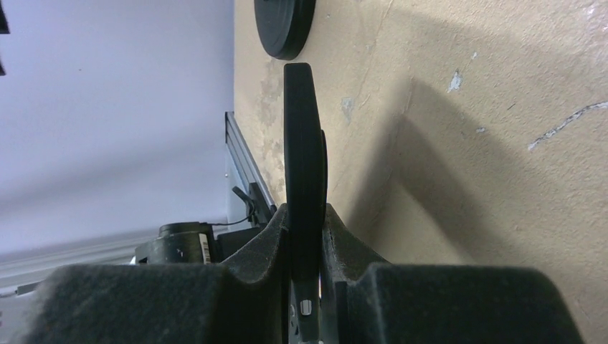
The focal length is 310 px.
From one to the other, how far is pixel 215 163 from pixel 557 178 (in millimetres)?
595

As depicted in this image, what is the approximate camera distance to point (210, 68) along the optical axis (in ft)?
1.664

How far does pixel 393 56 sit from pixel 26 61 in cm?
50.0

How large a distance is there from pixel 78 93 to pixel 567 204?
0.571 m

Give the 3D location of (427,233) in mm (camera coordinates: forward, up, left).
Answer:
(152, -28, -58)

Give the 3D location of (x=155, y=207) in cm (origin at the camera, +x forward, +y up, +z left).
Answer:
(63.7, -6.2, 31.8)

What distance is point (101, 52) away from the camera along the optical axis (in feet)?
1.429

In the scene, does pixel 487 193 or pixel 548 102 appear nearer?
pixel 548 102

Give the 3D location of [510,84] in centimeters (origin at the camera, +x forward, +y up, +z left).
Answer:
(10.6, 3.2, -6.9)

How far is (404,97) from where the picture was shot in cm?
15.3

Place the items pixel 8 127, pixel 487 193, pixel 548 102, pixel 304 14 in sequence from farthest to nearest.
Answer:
pixel 8 127 → pixel 304 14 → pixel 487 193 → pixel 548 102

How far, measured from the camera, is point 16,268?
1.877 feet

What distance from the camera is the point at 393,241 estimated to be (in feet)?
0.581

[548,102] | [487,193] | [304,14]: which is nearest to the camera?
[548,102]

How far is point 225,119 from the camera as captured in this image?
1.900 ft

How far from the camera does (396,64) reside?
155 mm

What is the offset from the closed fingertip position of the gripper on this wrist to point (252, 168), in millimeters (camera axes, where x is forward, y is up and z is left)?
(303, 28, 81)

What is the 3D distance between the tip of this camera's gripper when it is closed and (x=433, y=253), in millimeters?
65

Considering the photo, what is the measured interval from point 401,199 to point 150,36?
1.480 feet

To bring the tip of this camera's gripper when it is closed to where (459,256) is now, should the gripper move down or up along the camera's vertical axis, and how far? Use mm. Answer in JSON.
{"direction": "down", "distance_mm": 20}

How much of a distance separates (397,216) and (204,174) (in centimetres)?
53.2

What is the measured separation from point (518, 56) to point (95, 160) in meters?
0.608

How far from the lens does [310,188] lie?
0.325ft

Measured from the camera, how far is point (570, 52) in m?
0.089

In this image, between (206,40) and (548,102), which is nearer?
(548,102)

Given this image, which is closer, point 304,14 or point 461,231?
point 461,231

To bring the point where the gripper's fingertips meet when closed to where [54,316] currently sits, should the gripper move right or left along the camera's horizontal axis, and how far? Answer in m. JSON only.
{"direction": "left", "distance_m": 0.024}
